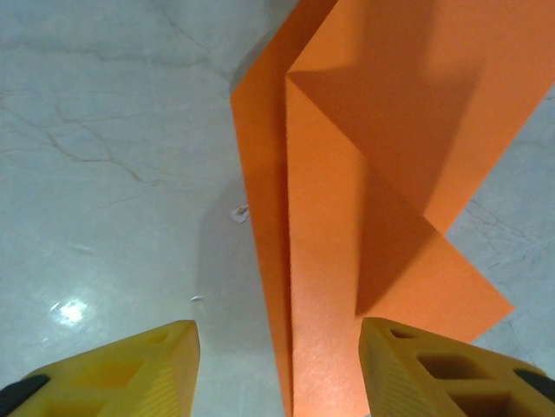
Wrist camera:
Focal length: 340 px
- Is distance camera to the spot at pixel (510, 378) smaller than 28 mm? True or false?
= False
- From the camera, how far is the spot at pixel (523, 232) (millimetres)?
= 137
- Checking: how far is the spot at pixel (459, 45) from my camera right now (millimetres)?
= 124
